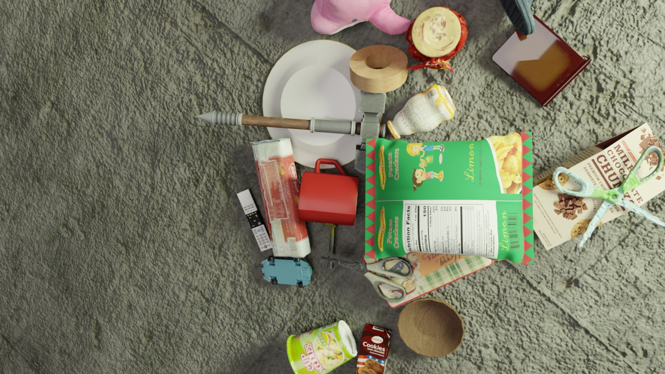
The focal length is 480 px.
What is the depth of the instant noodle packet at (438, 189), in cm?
74.0
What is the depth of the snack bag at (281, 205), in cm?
89.0
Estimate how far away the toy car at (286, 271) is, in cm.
92.7
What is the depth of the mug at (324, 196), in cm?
83.6
